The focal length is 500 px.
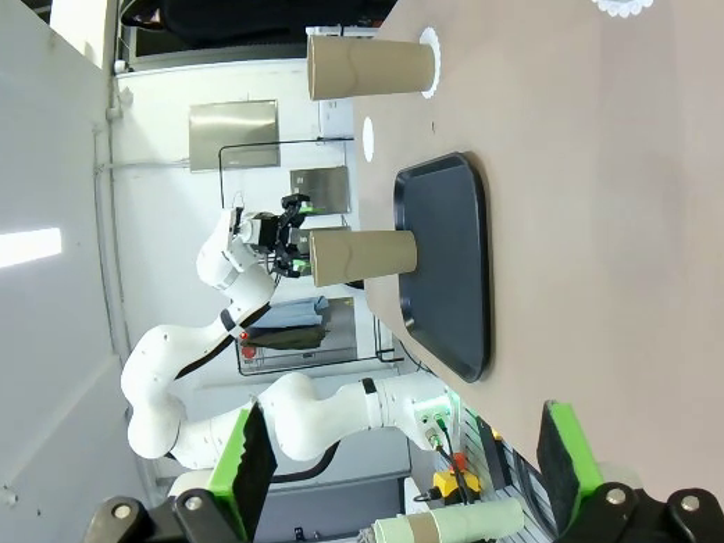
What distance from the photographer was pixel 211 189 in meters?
4.28

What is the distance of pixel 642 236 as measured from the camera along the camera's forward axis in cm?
28.3

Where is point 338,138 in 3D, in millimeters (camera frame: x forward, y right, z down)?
(4301, -214, -1162)

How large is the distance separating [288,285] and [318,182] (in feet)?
3.12

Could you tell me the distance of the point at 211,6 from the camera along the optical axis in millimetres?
2082

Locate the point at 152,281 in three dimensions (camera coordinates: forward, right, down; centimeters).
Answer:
(423.0, -186.7, 7.9)

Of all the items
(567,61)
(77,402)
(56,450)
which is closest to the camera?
(567,61)

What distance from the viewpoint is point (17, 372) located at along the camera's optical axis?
7.568 feet

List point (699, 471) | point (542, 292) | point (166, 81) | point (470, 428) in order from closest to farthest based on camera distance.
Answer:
point (699, 471), point (542, 292), point (470, 428), point (166, 81)

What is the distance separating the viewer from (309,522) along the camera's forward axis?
4.89 m

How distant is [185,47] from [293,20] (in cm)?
255.2

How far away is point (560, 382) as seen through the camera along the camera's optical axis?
0.40m

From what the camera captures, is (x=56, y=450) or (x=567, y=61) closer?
(x=567, y=61)

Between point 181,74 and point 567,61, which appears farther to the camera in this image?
point 181,74

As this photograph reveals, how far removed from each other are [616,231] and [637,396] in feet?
0.37

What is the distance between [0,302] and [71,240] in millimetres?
1115

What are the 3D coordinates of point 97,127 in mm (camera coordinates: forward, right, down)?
(3869, -2310, -1257)

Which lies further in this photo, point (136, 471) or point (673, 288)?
point (136, 471)

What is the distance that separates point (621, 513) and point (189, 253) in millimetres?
4476

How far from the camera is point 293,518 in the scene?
4859 mm

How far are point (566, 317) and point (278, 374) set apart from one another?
427.0 cm

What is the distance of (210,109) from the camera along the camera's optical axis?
425.3cm

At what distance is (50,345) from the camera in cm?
278.0
